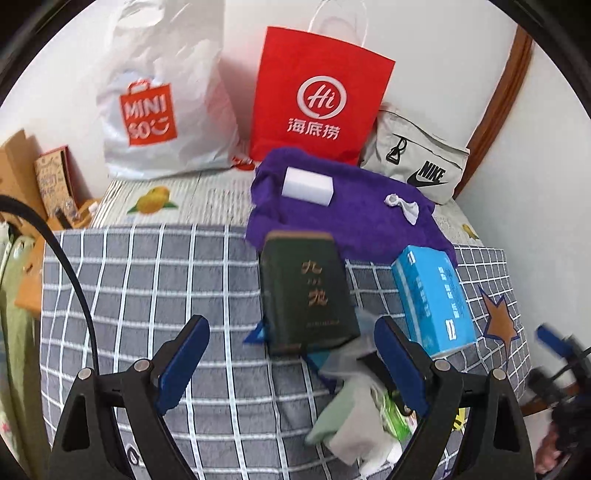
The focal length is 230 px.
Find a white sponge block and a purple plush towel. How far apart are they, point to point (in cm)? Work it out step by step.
White sponge block: pixel (304, 185), depth ≈ 35.3 cm
Purple plush towel: pixel (362, 222), depth ≈ 37.3 cm
Offset across the image ≈ 11.4 cm
Depth offset = 37.3 − 35.3 = 2.0 cm
Total distance = √(offset across the image² + depth offset²) = √(11.4² + 2.0²) = 11.6 cm
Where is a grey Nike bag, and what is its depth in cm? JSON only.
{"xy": [399, 150], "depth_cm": 41.1}
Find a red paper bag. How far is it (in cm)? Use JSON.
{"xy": [321, 89], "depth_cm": 30.9}
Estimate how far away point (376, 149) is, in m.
0.430
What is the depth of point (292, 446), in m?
0.163
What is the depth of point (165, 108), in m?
0.223
